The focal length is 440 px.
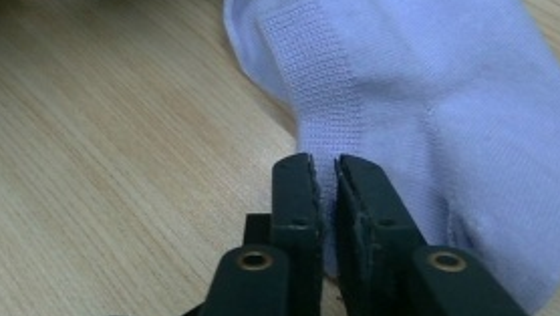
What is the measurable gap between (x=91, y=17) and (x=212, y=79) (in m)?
0.050

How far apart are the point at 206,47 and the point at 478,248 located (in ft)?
0.321

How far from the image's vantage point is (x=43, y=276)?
0.366ft

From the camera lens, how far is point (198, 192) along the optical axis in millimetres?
119

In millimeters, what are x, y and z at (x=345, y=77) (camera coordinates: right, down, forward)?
(14, -17, 94)

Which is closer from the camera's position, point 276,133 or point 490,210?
point 490,210

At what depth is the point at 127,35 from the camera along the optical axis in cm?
14.3

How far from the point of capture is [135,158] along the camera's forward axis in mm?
124

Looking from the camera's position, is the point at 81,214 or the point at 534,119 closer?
the point at 534,119

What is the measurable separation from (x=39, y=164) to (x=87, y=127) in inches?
0.65

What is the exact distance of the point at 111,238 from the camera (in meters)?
0.115

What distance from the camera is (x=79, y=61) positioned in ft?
0.458

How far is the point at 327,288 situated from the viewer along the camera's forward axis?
9.2 cm

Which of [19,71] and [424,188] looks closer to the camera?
[424,188]

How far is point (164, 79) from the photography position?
0.135m

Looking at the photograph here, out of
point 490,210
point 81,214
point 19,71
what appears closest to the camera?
point 490,210

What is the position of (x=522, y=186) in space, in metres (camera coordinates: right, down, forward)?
(0.047, 0.005, 0.084)

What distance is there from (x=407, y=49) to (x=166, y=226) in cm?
7.4

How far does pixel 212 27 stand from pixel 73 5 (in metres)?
0.050

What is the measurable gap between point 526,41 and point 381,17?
0.032 m

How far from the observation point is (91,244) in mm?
114

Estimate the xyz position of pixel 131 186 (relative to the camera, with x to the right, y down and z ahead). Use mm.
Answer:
(-41, 8, 121)

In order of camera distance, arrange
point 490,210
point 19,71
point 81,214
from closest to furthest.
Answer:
point 490,210, point 81,214, point 19,71
